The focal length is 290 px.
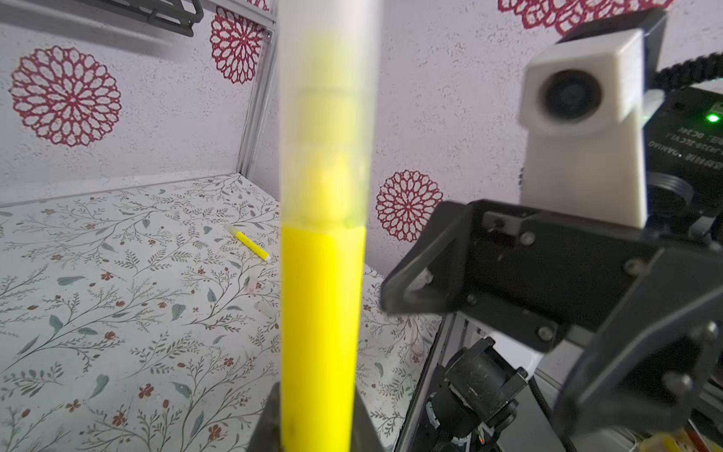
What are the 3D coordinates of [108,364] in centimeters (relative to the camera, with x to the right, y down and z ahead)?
(-31.2, 16.1, 31.6)

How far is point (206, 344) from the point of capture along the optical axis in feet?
1.30

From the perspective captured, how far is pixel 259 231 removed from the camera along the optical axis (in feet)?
2.23

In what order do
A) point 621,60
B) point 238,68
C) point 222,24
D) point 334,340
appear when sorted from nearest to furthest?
1. point 334,340
2. point 621,60
3. point 222,24
4. point 238,68

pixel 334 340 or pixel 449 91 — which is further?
pixel 449 91

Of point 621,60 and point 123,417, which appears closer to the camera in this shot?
point 621,60

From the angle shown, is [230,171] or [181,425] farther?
[230,171]

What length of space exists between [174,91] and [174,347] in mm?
558

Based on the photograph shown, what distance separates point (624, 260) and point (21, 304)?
1.927 ft

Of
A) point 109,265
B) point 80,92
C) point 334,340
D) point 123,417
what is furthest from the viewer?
point 80,92

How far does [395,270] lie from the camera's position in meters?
0.15

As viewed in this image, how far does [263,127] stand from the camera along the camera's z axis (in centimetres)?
88.8

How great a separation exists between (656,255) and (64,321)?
21.65 inches

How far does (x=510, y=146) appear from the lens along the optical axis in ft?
2.09

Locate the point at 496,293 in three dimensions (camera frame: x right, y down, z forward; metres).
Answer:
(0.079, 0.038, 0.190)

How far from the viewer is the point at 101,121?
0.53 meters

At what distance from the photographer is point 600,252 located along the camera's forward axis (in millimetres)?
149

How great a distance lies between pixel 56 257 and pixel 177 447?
0.34 meters

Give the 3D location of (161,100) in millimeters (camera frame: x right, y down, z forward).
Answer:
(-463, -272, 617)

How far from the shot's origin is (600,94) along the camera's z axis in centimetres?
13.0

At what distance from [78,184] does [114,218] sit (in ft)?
0.45

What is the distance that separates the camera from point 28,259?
1.196 ft

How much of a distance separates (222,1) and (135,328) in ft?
2.11
